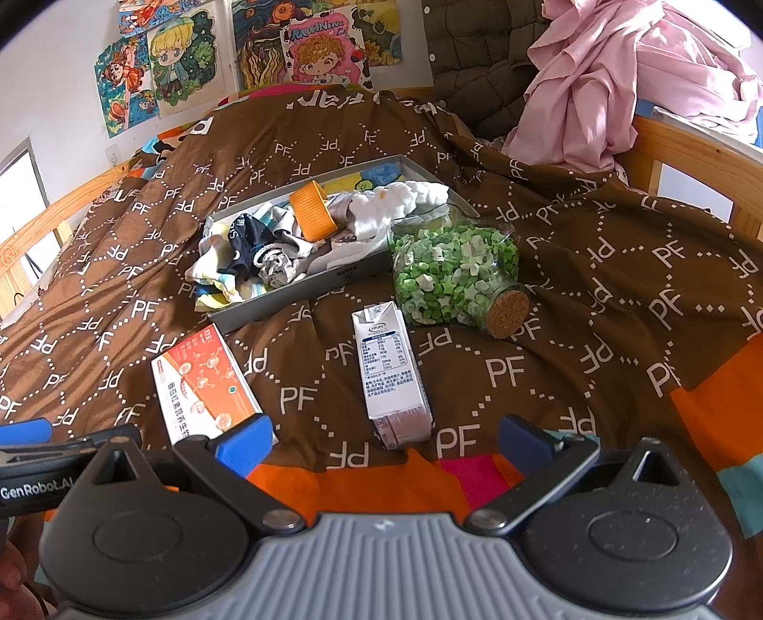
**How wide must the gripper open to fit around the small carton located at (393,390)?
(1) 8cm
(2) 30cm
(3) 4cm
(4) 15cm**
3

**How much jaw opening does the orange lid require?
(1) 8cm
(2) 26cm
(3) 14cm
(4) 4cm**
4

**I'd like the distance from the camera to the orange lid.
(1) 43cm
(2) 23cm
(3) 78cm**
1

